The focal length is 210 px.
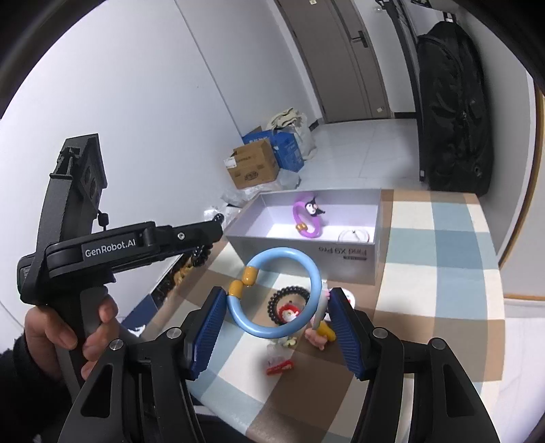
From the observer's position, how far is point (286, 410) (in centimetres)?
13.6

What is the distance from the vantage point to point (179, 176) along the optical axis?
3.284ft

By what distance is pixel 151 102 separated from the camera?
76.3 centimetres

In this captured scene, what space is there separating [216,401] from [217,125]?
4.425 feet

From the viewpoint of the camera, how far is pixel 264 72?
1414mm

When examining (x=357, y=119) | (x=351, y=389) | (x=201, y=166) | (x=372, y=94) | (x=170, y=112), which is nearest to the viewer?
(x=351, y=389)

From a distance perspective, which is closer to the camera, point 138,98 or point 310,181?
point 138,98

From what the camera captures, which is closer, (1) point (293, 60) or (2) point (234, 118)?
(2) point (234, 118)

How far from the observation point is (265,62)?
1.395 meters

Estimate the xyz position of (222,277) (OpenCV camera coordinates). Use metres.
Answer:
(-0.082, 0.059, 0.296)

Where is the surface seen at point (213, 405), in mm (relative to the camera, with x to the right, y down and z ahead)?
(-66, 169, 152)

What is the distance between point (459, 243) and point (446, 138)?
271 millimetres

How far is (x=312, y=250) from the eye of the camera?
206 mm

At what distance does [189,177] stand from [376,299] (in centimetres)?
111.3

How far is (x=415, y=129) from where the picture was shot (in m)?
1.443

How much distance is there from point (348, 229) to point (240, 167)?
1012 mm

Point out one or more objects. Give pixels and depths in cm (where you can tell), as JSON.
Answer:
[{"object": "purple bracelet", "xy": [300, 211]}, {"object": "checked mat", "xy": [443, 273], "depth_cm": 17.3}, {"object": "light blue bracelet", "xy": [315, 273]}, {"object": "red clip", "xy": [279, 368], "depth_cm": 16.1}]

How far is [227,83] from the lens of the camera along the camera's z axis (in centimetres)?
113.8
